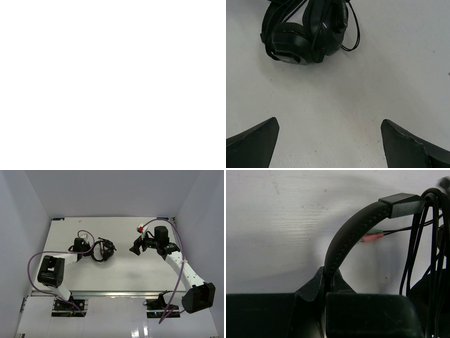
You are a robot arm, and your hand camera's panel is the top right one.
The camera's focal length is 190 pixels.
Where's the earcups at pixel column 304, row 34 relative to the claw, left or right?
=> Left.
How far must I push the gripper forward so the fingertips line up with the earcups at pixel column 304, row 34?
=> 175 millimetres more.
